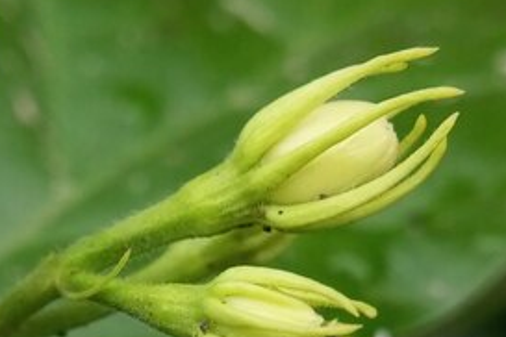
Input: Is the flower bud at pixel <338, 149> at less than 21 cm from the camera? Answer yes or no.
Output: Yes
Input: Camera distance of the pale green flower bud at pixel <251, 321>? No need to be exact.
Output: About 15 cm
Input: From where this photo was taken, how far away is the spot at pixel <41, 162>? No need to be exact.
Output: About 21 cm
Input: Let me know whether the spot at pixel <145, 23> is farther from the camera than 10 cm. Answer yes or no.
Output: Yes
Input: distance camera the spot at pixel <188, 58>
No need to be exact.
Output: About 22 cm
